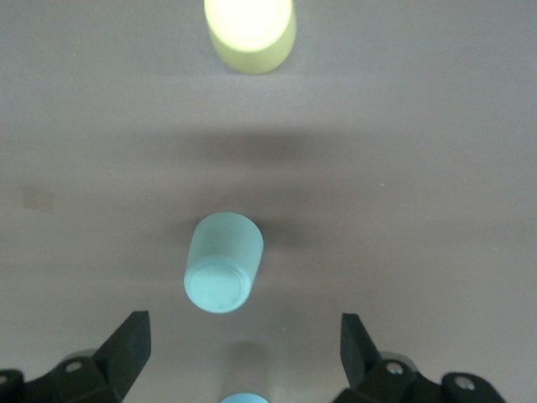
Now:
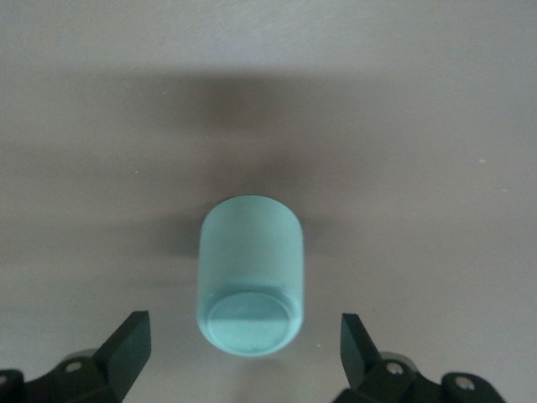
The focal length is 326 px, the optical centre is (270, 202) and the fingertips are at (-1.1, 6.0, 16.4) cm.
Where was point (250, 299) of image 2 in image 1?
[217, 270]
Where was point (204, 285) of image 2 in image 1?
[189, 264]
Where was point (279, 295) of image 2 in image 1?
[237, 269]
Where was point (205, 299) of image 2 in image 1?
[189, 271]
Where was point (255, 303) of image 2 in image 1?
[220, 273]
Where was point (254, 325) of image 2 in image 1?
[219, 288]
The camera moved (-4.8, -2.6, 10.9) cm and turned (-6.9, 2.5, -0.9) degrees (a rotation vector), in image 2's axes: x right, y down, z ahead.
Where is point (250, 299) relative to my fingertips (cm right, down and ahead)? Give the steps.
Same point in image 1: (217, 270)
Lens distortion: small
Corrected for the turn = (217, 270) rotated by (6.9, -2.5, 0.9) degrees = (203, 229)
Shift in y = 229 - 299 = -70 px
Pixels from centre = 229 - 202 = 27 px
Depth = (focal length * move down - pixels from centre * move ahead) / shift = (326 * (-2.6) - 27 * 10.9) / (-70) = (-847.6 - 294.3) / (-70) = -1141.9 / (-70) = 16.3 cm
Right of the camera = (x - centre x) * depth / focal length = (250 - 270) * 16.3 / 326 = -1.0 cm
Down from the camera = (y - centre y) * depth / focal length = (299 - 202) * 16.3 / 326 = 4.9 cm
Offset = (right, down, depth) - fingertips = (-1.0, 4.9, 16.3) - (-1.1, 6.0, 16.4) = (0.1, -1.1, -0.1) cm
If I closed now, would that point be between the fingertips? maybe
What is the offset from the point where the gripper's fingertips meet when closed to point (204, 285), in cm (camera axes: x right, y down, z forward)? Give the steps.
Same point in image 1: (189, 264)
Lens distortion: small
Corrected for the turn = (189, 264) rotated by (6.9, -2.5, 0.9) degrees = (174, 223)
Shift in y = 223 - 285 = -62 px
Pixels from centre = 223 - 202 = 21 px
Depth = (focal length * move down - pixels from centre * move ahead) / shift = (326 * (-2.6) - 21 * 10.9) / (-62) = (-847.6 - 228.9) / (-62) = -1076.5 / (-62) = 17.4 cm
Right of the camera = (x - centre x) * depth / focal length = (204 - 270) * 17.4 / 326 = -3.5 cm
Down from the camera = (y - centre y) * depth / focal length = (285 - 202) * 17.4 / 326 = 4.4 cm
Offset = (right, down, depth) - fingertips = (-3.5, 4.4, 17.4) - (-1.1, 6.0, 16.4) = (-2.4, -1.6, 1.0) cm
If I closed now, would that point be between the fingertips? maybe
